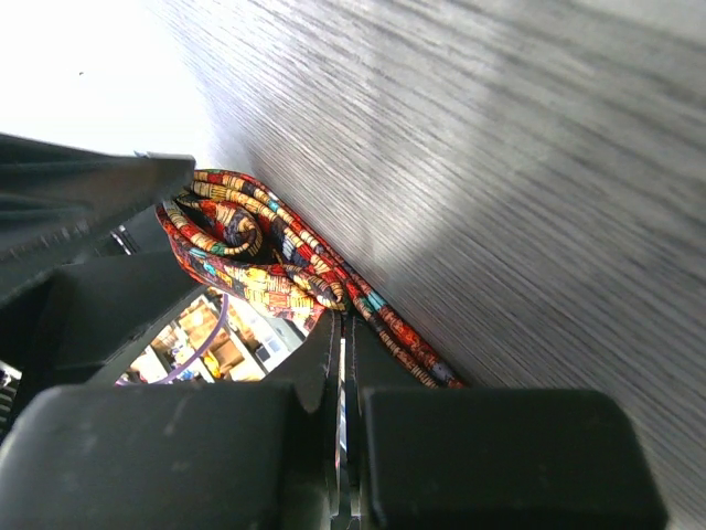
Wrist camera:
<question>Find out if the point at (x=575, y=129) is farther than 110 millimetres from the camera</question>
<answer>no</answer>
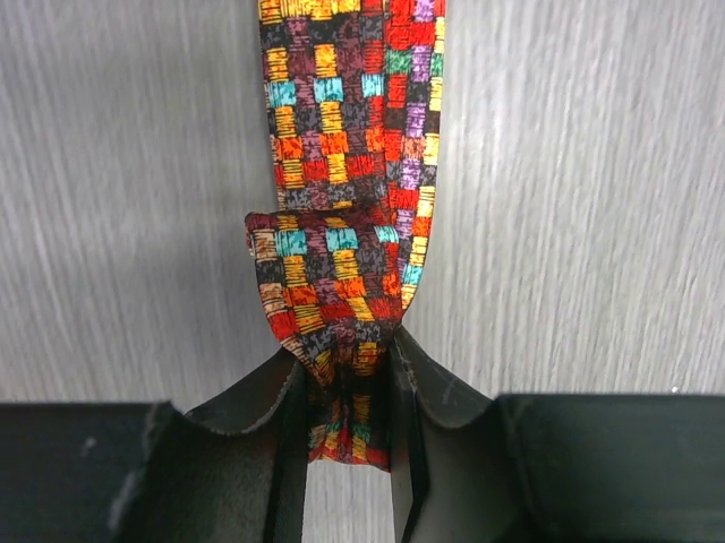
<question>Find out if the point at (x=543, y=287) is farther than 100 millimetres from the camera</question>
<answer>yes</answer>
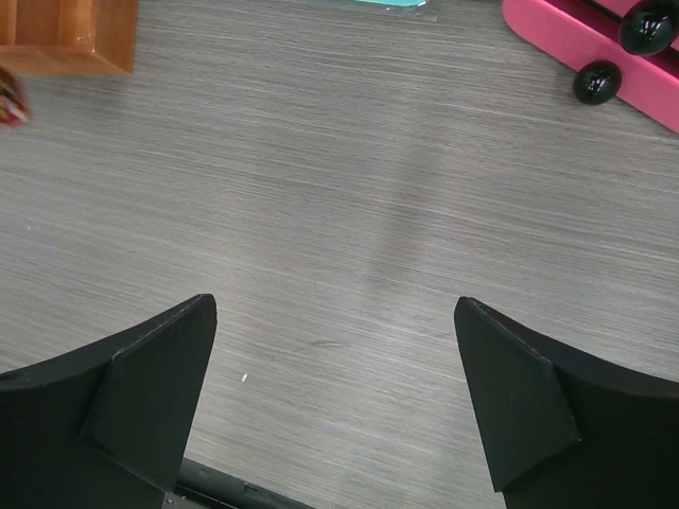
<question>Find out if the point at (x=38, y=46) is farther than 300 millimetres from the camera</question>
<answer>yes</answer>
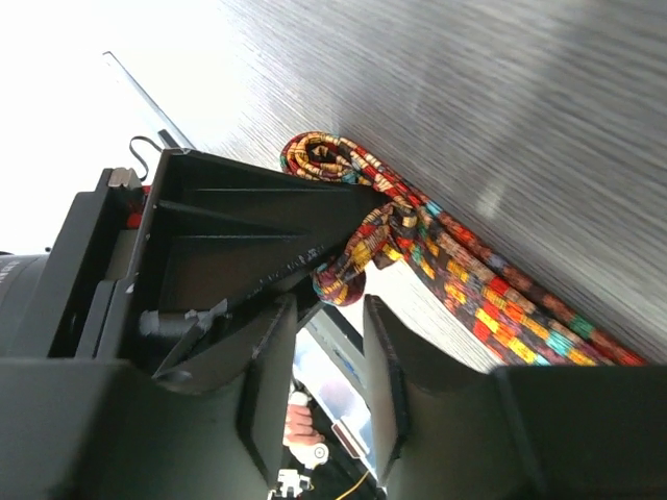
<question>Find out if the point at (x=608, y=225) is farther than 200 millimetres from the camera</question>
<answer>no</answer>
